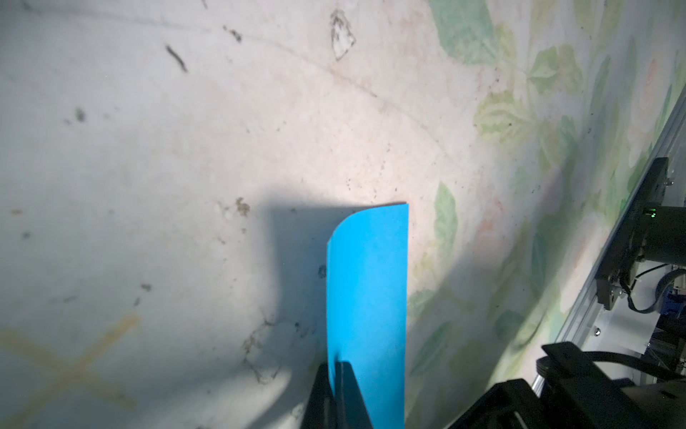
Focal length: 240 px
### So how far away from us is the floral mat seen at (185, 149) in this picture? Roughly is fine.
~6 centimetres.

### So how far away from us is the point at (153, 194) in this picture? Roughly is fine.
~6 centimetres.

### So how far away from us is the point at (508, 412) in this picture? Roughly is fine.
~14 centimetres.

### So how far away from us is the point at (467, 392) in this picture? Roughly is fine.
~16 centimetres.

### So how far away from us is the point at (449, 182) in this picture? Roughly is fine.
~12 centimetres.

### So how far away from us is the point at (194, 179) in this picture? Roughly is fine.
~6 centimetres.

